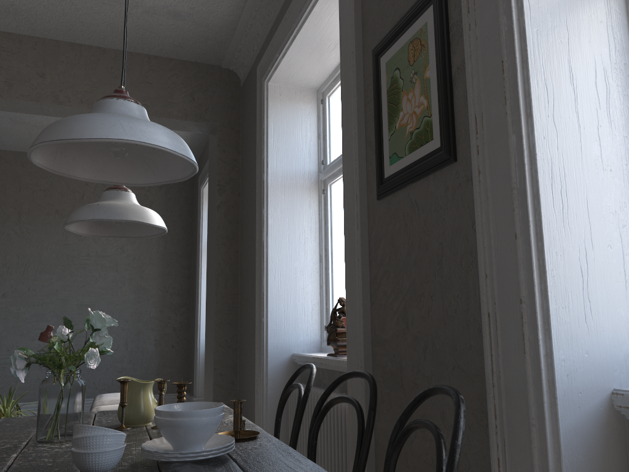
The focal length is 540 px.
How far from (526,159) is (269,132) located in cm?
267

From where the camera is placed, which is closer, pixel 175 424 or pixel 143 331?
pixel 175 424

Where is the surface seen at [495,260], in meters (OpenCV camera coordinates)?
(0.40, 0.06, 1.38)

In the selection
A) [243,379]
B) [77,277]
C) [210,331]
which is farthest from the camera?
[77,277]

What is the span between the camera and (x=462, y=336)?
1.55m

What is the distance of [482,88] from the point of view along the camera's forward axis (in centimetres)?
146

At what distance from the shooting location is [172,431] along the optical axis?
1.36 metres

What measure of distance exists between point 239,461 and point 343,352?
166cm

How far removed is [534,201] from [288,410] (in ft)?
8.60

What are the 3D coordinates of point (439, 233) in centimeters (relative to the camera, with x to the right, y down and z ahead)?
(31, -1, 169)

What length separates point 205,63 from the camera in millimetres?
4622

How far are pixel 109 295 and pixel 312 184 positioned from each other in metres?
4.21

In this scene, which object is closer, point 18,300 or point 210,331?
point 210,331

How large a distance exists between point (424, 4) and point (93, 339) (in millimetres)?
1589

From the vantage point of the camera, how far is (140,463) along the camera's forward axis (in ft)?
4.56

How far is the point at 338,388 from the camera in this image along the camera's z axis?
2952 millimetres

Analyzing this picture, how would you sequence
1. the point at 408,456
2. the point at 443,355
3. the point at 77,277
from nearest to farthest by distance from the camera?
the point at 443,355 → the point at 408,456 → the point at 77,277

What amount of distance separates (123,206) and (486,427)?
1451mm

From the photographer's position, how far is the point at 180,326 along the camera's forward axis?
7.10 meters

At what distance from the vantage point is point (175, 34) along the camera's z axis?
4.16m

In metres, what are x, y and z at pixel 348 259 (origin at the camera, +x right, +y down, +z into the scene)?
(0.04, 0.10, 2.27)

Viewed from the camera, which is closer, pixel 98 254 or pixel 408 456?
pixel 408 456

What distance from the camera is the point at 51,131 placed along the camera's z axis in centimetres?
116
